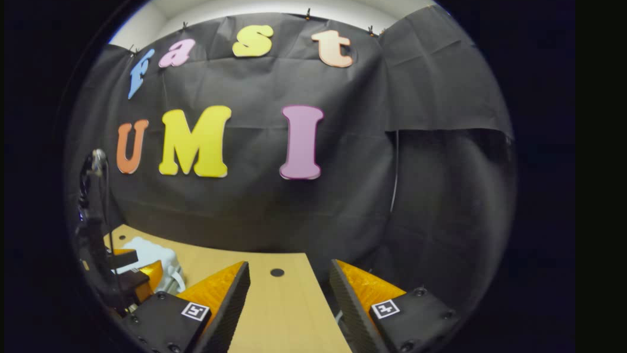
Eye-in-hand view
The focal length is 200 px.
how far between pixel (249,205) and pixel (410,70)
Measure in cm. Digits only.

103.1

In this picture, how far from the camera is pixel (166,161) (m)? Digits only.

0.653

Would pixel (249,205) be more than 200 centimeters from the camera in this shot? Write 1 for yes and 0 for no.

0

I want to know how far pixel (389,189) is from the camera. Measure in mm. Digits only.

917

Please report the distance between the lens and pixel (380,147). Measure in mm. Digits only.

883

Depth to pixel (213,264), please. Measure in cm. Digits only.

62.8

